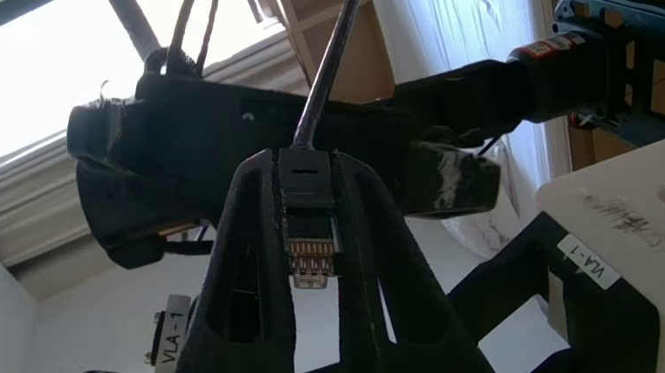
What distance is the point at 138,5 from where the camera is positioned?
10.109 feet

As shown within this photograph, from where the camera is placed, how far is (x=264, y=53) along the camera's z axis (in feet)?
9.678

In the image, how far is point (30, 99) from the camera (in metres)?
3.169

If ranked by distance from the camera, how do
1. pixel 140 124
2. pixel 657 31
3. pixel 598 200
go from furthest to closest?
pixel 657 31 > pixel 598 200 > pixel 140 124

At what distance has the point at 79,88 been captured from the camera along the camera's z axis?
319.3 centimetres

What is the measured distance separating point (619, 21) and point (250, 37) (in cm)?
258.1

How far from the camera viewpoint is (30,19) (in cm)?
297.9

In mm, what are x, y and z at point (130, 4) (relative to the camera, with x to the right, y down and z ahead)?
(-1147, -1033, 3072)

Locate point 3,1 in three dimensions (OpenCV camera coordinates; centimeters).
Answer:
(-181.1, -102.7, 289.0)

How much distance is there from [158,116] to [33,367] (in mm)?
3594

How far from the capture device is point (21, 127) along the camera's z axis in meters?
3.228

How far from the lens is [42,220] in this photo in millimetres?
3367

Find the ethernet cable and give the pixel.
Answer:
(309, 223)

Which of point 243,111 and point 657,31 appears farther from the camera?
point 657,31

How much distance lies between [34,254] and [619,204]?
3.846m

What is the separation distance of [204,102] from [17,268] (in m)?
3.999

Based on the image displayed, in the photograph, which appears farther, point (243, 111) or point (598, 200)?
point (598, 200)

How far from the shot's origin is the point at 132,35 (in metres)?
3.133
